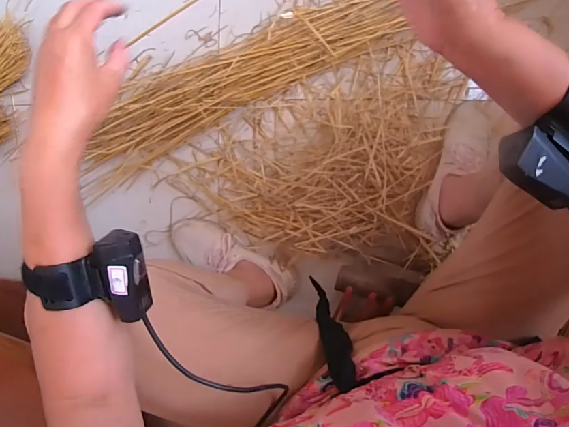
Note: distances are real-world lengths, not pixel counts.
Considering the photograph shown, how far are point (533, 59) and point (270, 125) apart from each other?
537mm

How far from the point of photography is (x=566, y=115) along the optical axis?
0.222m

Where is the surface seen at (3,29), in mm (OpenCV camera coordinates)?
(-585, -356, 663)

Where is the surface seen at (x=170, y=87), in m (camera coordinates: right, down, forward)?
(-0.197, -0.215, 0.685)

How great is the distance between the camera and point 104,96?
0.283 m

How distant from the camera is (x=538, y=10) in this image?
2.060 feet

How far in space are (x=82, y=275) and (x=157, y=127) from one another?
1.456ft

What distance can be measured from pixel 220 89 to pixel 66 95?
1.420 ft

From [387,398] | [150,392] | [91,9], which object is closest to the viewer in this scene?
[91,9]

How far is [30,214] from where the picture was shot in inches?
10.50

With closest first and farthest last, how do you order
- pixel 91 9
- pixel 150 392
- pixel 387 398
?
pixel 91 9, pixel 387 398, pixel 150 392

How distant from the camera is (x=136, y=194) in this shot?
29.69 inches

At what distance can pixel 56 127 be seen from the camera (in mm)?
258

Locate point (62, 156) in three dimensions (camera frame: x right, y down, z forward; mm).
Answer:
(-155, -35, 263)

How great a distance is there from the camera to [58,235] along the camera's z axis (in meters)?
0.275

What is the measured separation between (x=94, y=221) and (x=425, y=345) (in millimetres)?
622

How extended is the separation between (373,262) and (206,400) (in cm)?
37.8

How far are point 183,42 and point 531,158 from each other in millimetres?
641

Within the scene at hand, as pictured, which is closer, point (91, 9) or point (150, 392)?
point (91, 9)

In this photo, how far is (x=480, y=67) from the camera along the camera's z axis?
0.232m

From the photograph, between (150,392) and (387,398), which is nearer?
(387,398)

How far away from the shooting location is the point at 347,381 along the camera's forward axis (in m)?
0.388
